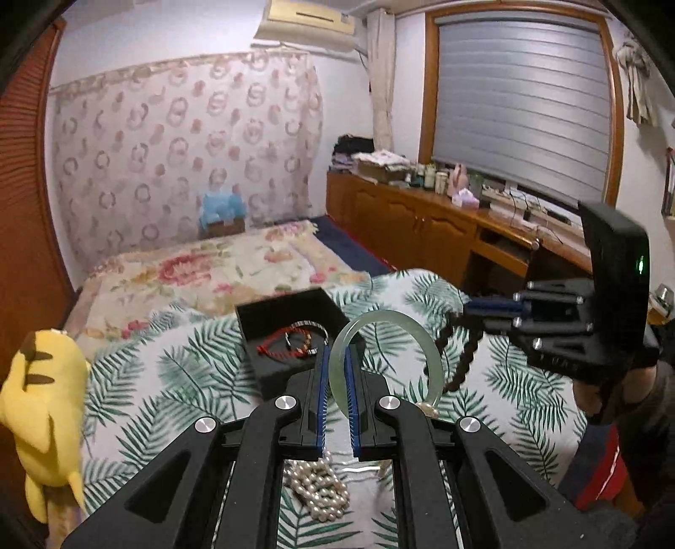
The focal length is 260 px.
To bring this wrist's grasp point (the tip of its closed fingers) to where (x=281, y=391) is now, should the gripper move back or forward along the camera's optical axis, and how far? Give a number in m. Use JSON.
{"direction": "forward", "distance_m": 0.128}

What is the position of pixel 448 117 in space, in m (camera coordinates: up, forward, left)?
(1.290, 1.530, -0.847)

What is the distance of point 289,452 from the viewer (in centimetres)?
6.5

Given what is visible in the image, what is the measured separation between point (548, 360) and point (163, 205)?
2195 mm

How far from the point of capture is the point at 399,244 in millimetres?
1735

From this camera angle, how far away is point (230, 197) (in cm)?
187.4

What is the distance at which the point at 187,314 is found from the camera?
0.656 metres

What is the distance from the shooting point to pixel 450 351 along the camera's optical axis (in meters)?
0.354

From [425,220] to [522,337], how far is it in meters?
1.475

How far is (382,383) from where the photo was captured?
9.0 centimetres

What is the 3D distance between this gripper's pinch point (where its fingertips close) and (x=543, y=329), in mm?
144

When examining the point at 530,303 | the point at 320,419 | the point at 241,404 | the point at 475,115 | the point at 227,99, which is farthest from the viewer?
the point at 227,99

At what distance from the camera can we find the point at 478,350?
1.158ft

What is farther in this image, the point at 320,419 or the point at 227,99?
the point at 227,99

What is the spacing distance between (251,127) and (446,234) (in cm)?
165.3

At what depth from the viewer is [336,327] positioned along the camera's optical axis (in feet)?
1.162

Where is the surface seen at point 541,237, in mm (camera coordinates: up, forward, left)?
(272, 1073, -1110)

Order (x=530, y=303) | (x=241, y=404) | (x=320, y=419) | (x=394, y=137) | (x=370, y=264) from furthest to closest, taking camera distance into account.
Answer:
(x=394, y=137)
(x=370, y=264)
(x=241, y=404)
(x=530, y=303)
(x=320, y=419)

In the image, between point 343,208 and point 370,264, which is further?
point 343,208

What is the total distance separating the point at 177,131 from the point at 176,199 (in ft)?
1.784

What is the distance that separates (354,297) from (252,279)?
0.673 meters

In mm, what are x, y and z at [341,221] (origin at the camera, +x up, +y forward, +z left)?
(590, 2273, -35)

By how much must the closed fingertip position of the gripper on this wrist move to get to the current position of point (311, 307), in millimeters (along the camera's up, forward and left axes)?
(6, 245, 38)

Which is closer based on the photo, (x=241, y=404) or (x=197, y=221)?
(x=241, y=404)

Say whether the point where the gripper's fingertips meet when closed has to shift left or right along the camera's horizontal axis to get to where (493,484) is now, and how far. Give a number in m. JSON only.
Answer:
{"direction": "right", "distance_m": 0.038}

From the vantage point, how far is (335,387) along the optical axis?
126 millimetres

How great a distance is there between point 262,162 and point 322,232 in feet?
3.209
